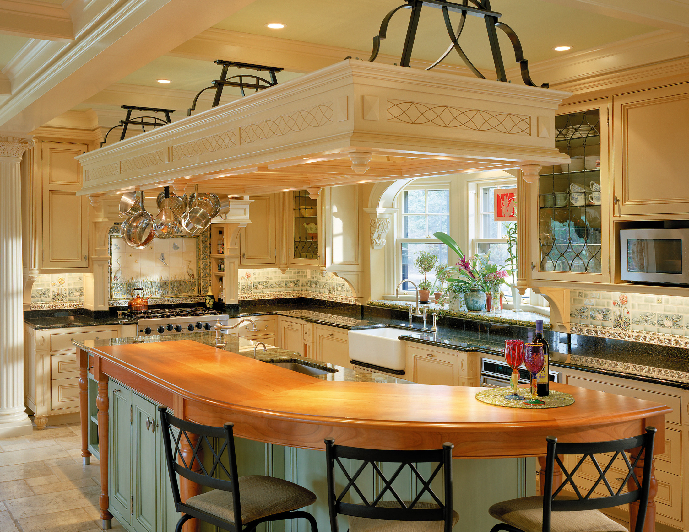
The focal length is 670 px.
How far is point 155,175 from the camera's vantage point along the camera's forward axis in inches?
145

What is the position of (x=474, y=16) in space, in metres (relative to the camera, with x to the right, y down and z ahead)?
(0.69, -1.33, 3.60)

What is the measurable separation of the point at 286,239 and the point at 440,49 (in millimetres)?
4021

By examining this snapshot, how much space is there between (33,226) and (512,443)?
549cm

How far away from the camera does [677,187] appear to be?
157 inches

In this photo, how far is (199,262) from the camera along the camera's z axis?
25.8 ft

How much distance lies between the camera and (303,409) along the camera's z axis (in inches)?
107

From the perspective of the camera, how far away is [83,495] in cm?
467

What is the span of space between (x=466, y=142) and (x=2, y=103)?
437cm

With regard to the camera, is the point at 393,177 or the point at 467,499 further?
the point at 393,177

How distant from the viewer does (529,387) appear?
9.93ft

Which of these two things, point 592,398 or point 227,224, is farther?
point 227,224

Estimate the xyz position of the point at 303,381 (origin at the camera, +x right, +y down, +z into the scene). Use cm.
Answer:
(-21, 59, 341)

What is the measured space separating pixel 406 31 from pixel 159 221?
6.59 ft

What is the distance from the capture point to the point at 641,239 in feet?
13.6

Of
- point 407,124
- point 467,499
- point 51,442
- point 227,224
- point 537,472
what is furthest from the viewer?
point 227,224

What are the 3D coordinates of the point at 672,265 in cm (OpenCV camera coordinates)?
(194, 0, 398)

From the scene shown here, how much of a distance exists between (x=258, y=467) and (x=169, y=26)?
2092 mm

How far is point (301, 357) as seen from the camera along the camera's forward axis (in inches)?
173

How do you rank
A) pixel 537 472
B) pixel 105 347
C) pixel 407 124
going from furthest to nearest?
pixel 105 347
pixel 537 472
pixel 407 124

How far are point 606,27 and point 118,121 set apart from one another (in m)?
4.43

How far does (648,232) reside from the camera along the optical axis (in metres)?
4.10

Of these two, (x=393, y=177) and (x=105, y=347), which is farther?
(x=105, y=347)
